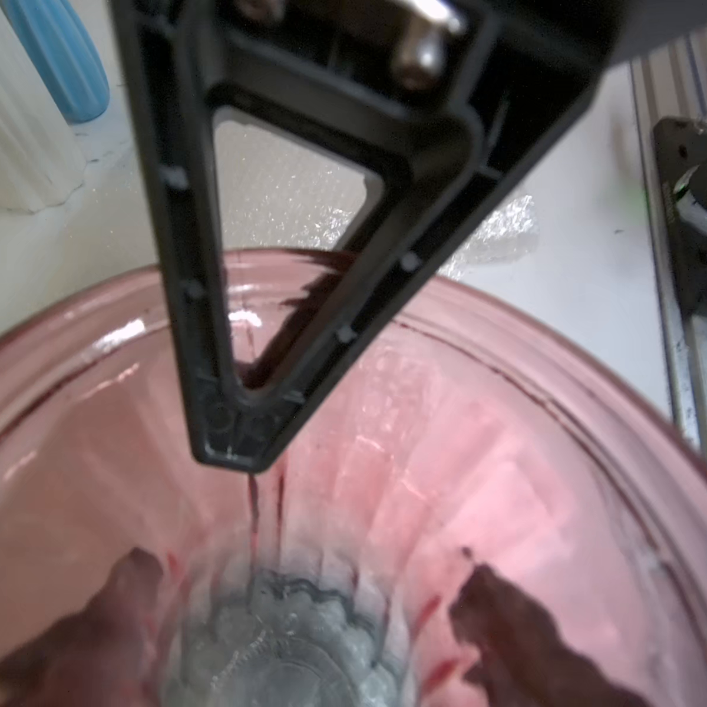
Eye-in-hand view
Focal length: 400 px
For the next grasp on the blue vase located at (47, 25), shift left or shift right?

left

How far must the end effector move forward until its tips are level with the blue vase located at (47, 25) (meters)? Digits only.

0.318

